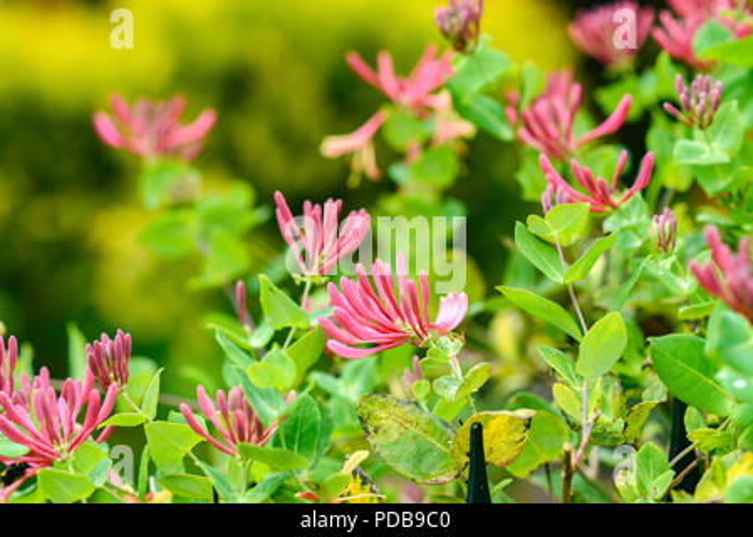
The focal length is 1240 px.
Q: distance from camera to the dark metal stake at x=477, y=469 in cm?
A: around 66.5 cm
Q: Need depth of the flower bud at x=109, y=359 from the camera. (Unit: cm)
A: around 70.4 cm
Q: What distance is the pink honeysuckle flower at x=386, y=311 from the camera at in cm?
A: around 68.2 cm
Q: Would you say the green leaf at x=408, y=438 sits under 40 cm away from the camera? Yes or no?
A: no
